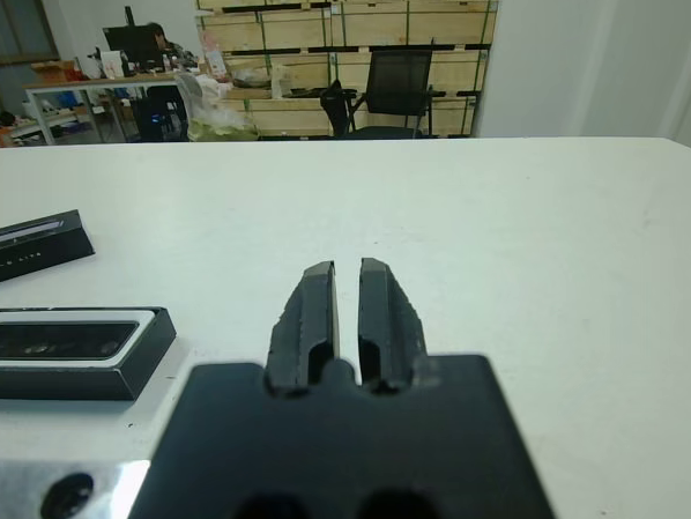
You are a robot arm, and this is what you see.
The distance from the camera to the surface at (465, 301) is 0.23 meters.
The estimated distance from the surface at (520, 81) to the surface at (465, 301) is 2.60 meters.
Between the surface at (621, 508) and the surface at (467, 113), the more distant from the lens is the surface at (467, 113).
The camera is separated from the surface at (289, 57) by 2.91 meters.
